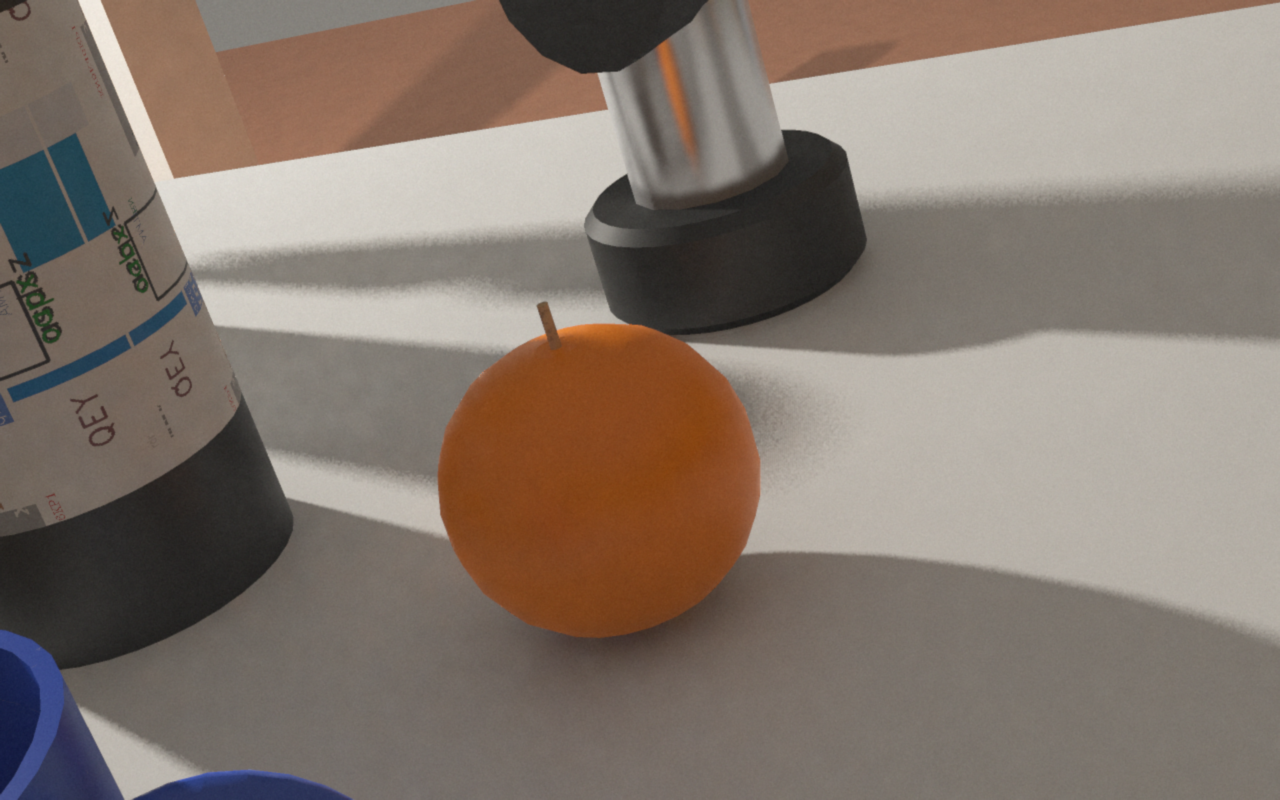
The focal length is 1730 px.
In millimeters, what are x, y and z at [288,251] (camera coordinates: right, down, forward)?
(-145, -61, 712)

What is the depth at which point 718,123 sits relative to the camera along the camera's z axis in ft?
1.646

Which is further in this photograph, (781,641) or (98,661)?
(98,661)

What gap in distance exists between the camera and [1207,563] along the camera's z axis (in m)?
0.343

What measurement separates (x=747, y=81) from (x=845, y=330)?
0.079 meters

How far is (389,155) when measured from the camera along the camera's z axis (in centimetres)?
80.5

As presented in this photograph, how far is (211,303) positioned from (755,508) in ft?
1.211

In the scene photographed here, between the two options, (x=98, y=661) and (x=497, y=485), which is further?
(x=98, y=661)

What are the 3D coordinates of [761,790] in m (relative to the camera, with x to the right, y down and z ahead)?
(0.022, 0.072, 0.319)

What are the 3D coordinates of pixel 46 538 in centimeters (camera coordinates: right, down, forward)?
(-14.4, 3.4, 42.0)

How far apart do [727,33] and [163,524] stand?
8.21 inches

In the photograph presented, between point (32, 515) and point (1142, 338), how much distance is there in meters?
0.278

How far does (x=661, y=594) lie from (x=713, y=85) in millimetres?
194

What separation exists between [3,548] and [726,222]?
0.214 metres

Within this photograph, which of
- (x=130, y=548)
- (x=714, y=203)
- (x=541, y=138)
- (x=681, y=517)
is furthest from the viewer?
(x=541, y=138)

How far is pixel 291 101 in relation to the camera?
15.725 ft

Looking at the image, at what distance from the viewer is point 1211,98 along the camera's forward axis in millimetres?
574

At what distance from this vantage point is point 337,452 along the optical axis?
51.3 cm

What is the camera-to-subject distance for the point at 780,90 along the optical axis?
0.722 meters

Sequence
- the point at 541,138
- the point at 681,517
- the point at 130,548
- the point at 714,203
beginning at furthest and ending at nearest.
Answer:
the point at 541,138 > the point at 714,203 > the point at 130,548 > the point at 681,517

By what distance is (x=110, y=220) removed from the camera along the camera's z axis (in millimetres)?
412

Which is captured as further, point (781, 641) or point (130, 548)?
point (130, 548)

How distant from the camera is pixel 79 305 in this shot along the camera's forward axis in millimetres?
407
